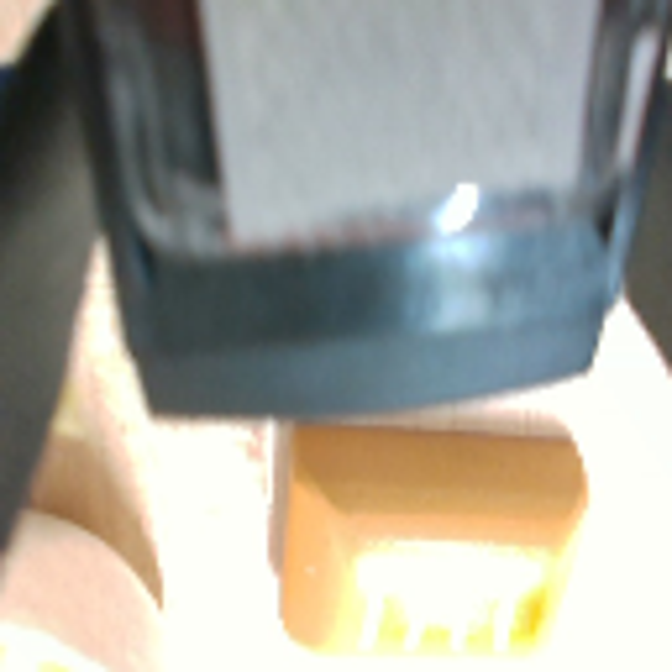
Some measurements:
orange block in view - yes
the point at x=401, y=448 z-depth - 18.8 centimetres
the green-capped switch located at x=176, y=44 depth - green-capped switch not visible
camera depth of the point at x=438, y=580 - 18.2 centimetres
